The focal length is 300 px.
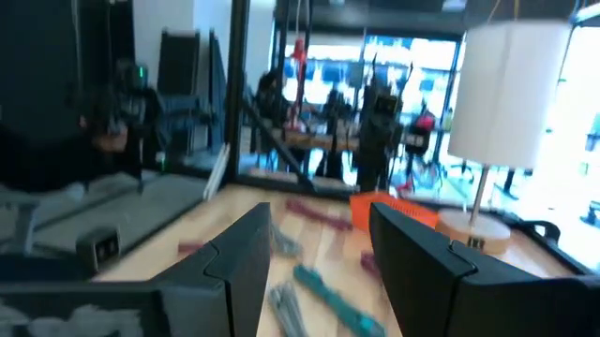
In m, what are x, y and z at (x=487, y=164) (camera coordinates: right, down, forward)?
(0.347, -0.008, 0.557)

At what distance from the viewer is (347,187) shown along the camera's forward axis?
83.5 cm

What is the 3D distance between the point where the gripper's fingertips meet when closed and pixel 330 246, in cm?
46.1

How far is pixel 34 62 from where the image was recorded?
2.248 metres

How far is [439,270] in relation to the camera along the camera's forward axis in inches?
2.72

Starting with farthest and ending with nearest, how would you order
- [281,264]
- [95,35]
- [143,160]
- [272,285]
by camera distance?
[95,35], [143,160], [281,264], [272,285]

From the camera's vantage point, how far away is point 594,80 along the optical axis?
3.517 metres

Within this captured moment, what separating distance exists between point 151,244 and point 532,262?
0.684m

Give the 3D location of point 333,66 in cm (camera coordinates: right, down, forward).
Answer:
(37.7, -110.6, 330.1)

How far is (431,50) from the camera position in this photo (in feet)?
11.059

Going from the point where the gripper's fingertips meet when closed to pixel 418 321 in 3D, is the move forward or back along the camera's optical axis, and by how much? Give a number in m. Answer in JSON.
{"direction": "back", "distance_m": 0.030}

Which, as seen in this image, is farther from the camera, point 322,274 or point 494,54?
point 494,54

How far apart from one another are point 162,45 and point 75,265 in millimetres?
3238

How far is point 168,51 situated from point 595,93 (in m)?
4.861

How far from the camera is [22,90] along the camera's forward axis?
7.213ft

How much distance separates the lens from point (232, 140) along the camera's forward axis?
80.1cm

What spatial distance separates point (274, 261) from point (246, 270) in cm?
43.1

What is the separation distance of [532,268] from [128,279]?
26.26 inches

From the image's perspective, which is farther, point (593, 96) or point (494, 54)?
point (593, 96)

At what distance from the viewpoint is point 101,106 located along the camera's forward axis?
0.727 m

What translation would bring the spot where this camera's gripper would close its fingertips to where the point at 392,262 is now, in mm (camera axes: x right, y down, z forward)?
(19, 11, -15)

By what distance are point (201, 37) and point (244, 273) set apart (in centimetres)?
353.3

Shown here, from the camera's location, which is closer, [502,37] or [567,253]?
[502,37]

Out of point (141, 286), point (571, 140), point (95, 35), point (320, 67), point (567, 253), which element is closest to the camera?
point (141, 286)

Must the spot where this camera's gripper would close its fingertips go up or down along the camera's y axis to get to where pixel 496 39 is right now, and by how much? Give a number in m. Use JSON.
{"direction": "up", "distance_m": 0.237}

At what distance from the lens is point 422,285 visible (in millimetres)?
77

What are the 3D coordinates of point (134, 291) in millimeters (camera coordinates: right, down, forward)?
(-19, 14, 35)
